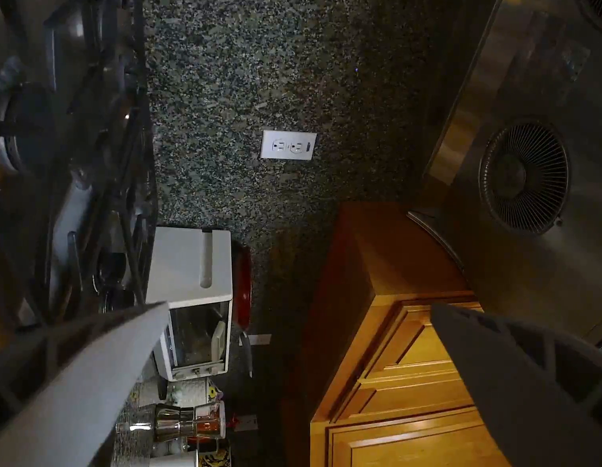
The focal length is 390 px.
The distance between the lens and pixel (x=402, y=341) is 88.0 cm.
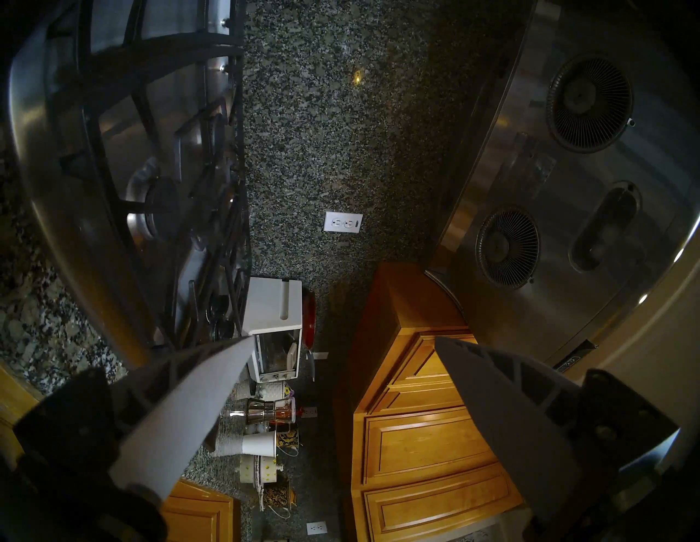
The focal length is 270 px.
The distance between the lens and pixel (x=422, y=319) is 77.9 cm.
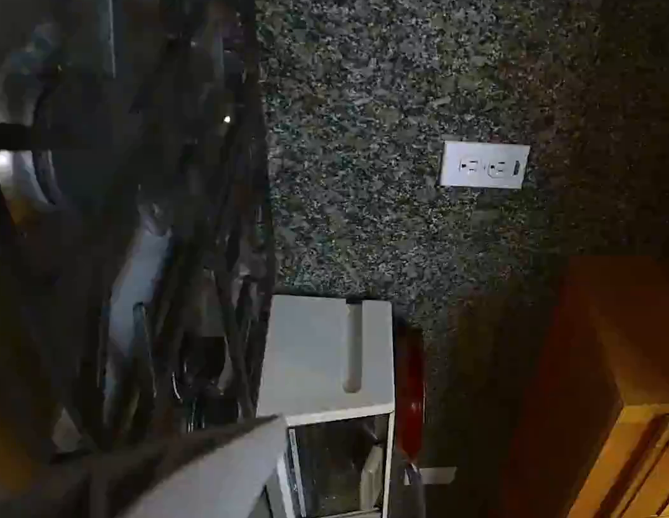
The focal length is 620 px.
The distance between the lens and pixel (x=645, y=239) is 85.3 cm.
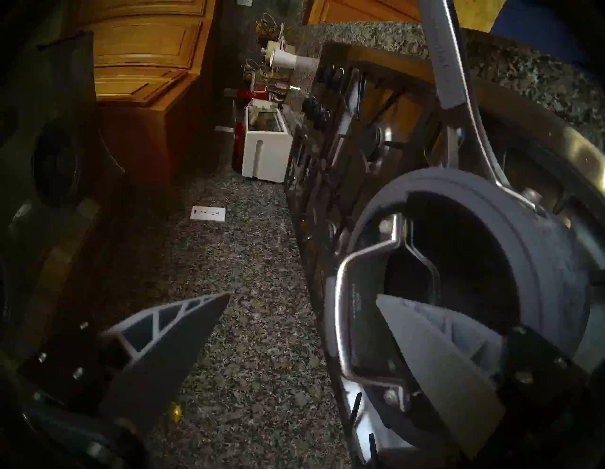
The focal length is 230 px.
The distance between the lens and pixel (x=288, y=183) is 81.9 cm.
